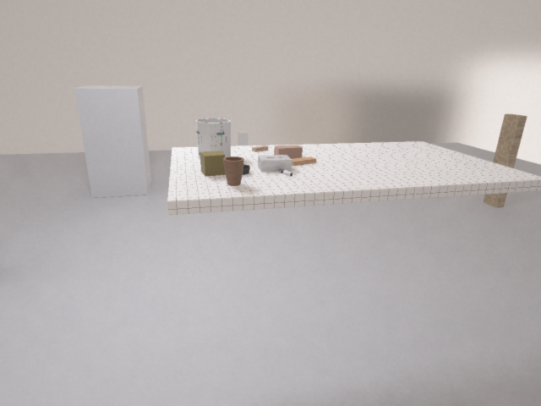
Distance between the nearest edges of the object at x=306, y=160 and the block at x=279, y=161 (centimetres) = 1.6 centimetres
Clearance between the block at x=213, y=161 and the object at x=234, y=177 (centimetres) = 5.9 centimetres
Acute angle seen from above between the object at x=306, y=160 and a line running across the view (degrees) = 32 deg
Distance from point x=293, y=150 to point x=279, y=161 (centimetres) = 15.5 centimetres
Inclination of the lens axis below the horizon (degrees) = 20 deg
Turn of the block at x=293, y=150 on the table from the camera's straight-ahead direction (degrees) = 72 deg
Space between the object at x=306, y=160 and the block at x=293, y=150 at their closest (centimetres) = 3.8 centimetres
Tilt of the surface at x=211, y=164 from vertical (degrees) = 0 deg
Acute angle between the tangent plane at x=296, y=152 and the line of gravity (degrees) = 1 deg
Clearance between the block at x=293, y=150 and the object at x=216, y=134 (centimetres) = 12.9 centimetres
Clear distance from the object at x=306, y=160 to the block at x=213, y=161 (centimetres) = 19.4 centimetres
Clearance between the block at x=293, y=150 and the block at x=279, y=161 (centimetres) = 7.3 centimetres
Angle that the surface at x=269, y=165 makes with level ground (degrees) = 89 deg
